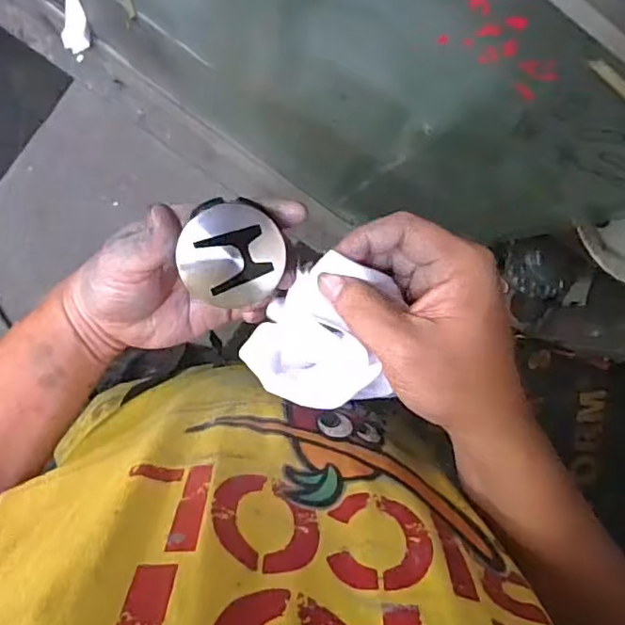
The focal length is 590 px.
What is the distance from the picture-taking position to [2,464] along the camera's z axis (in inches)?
13.80

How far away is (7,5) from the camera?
4.017 feet

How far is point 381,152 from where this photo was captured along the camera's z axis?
864mm

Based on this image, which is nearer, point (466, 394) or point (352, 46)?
point (466, 394)

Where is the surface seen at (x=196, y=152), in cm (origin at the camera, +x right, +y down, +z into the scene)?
(-26.1, -35.9, 131.9)

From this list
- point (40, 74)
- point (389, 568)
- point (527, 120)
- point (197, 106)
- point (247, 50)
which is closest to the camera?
point (389, 568)

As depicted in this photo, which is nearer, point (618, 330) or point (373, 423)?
point (373, 423)

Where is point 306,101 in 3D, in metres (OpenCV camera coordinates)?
(-0.008, -0.292, 0.811)

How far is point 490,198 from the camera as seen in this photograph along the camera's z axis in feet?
2.520

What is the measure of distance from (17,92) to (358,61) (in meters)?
0.887

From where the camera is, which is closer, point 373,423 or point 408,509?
point 408,509

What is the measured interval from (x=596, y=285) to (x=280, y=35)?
77.8cm

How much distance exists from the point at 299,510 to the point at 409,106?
1.758ft

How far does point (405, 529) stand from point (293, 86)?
647 millimetres

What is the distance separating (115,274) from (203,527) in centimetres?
15.3

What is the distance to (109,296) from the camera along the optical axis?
0.340 m

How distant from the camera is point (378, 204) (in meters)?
0.915

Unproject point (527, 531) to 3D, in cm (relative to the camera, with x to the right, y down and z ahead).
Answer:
(11.9, 12.1, 32.6)

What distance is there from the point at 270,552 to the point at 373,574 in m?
0.047

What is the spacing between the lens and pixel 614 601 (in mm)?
341

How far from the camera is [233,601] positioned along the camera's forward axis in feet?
0.754

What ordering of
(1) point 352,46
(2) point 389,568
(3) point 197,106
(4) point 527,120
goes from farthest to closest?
(3) point 197,106
(1) point 352,46
(4) point 527,120
(2) point 389,568

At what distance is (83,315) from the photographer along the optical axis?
36.8 centimetres
